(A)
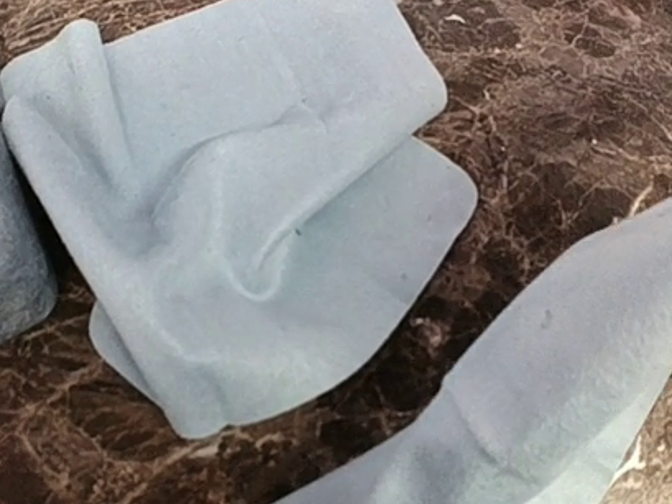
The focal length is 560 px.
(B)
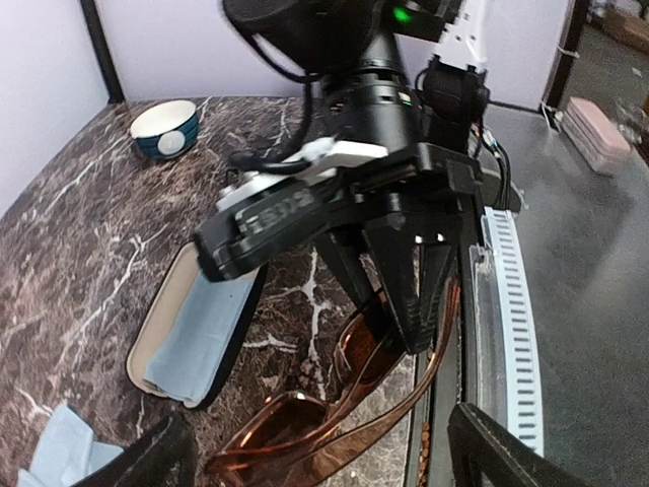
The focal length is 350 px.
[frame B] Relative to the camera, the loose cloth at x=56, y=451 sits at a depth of 9.0 inches.
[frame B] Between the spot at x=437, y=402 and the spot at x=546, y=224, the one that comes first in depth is the spot at x=437, y=402.
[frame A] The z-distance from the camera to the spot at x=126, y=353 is 4.7 inches.
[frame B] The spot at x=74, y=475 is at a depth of 8.3 inches.
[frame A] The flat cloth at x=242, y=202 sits 4.8 inches from the camera.
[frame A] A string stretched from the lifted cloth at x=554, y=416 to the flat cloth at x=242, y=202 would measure 3.1 inches.
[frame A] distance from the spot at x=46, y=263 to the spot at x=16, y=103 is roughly 1.7 inches
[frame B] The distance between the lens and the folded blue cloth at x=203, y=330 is 12.2 inches.
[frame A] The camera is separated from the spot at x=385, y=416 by 4.8 inches.
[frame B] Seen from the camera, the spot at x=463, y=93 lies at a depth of 14.7 inches.
